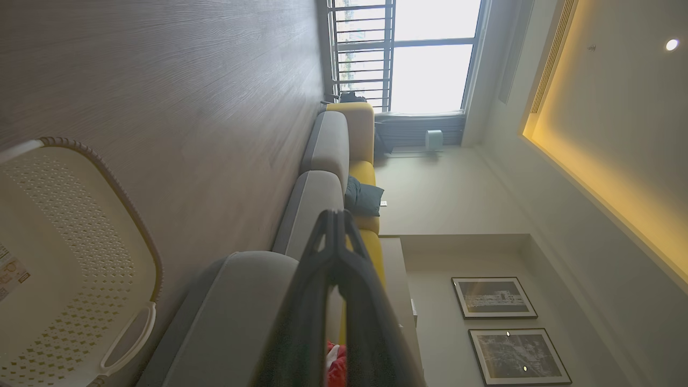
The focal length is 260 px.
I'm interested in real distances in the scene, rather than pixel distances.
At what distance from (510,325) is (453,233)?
0.867 metres

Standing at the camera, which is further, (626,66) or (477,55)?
(477,55)

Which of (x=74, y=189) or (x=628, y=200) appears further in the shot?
(x=628, y=200)

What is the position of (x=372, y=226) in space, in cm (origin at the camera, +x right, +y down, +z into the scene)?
(25.8, 34.2, 221.5)

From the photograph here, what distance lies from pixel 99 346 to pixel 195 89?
0.683 m

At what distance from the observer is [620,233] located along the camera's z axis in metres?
1.778

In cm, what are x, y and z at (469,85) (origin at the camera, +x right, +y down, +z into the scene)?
(170.1, -134.4, 347.8)

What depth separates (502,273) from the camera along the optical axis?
2.467 meters

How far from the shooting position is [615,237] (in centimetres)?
181.8

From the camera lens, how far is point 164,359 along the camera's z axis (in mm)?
521

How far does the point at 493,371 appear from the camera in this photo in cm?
183.8

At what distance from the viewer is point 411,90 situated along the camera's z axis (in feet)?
11.996

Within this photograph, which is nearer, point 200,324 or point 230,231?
point 200,324

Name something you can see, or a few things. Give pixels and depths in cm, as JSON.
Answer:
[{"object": "basket", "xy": [80, 258], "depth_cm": 41.8}, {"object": "seat", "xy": [236, 300], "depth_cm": 62.5}, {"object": "long sofa", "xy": [328, 145], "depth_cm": 217.8}]

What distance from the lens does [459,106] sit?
12.189 ft

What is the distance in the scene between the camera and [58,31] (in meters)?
0.405

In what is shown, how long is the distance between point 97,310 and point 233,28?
1.028m

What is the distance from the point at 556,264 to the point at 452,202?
41.05 inches
